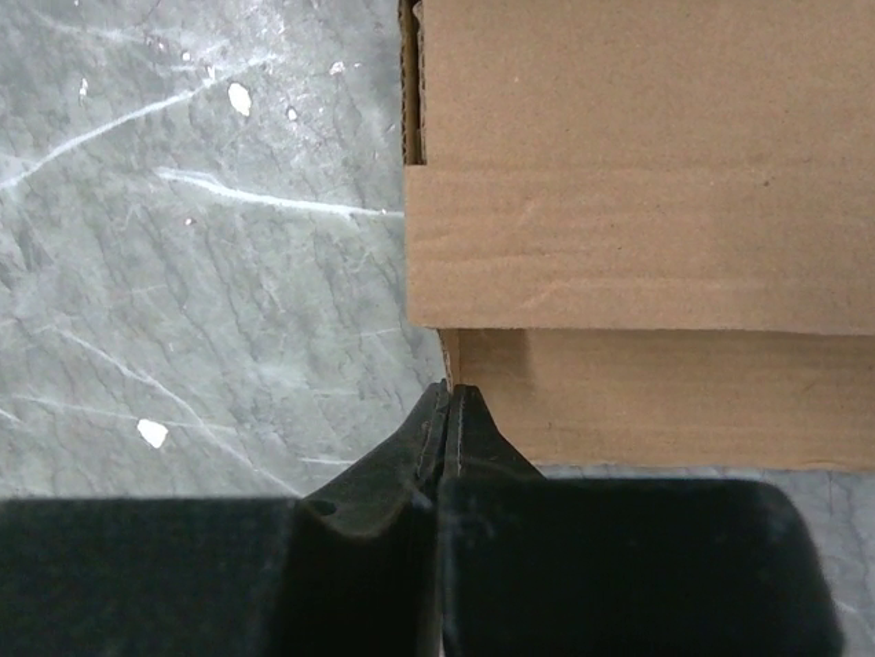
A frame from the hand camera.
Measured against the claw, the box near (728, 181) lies right.
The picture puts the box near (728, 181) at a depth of 102 mm.
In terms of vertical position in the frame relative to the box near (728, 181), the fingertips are further down.
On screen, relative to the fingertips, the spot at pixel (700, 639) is lower.
